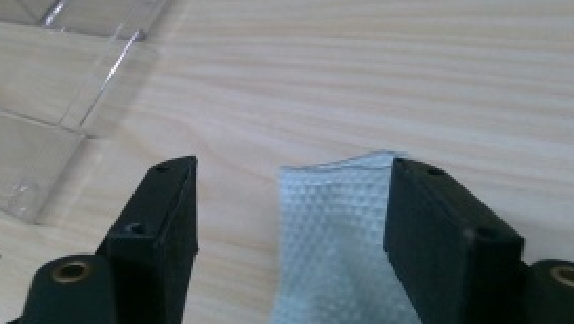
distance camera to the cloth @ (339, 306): 12.3 cm
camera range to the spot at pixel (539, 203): 14.3 cm
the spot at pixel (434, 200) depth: 8.3 cm
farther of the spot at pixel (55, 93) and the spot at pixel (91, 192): the spot at pixel (55, 93)
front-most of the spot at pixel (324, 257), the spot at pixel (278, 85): the spot at pixel (324, 257)
